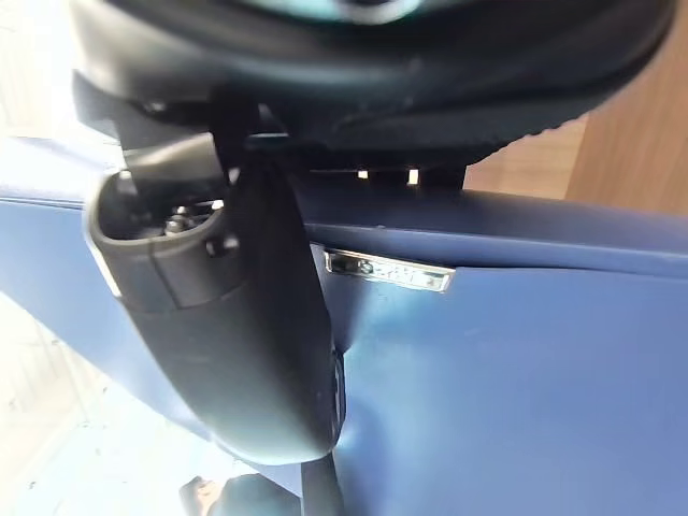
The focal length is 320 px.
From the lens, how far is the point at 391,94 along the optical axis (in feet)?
0.154

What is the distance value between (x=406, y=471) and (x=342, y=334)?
0.079 meters

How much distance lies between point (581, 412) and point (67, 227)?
0.624ft

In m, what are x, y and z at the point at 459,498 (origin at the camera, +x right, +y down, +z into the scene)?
(0.050, 0.109, 0.149)

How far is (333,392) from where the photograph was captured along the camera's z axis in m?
0.092

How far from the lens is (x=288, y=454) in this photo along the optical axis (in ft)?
0.264

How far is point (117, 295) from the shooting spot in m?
0.052

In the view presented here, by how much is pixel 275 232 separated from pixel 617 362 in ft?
0.343

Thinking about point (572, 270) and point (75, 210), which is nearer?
point (572, 270)

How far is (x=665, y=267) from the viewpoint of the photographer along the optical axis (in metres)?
0.080

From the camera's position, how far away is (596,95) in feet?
0.169

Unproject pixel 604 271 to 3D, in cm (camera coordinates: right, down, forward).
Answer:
(6.4, 0.2, 8.1)

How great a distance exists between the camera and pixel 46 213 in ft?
0.382

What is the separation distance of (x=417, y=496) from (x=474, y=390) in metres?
0.081

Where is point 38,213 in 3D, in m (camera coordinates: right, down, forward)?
(-0.115, -0.018, 0.117)

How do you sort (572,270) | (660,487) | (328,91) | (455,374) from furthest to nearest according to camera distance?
(660,487)
(455,374)
(572,270)
(328,91)

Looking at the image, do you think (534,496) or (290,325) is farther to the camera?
(534,496)

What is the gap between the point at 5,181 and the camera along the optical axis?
0.121m

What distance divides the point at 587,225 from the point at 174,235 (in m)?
0.098

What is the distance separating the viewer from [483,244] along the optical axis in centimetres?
8.3

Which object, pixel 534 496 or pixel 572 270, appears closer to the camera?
pixel 572 270

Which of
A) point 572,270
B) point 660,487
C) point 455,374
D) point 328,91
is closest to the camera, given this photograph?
point 328,91
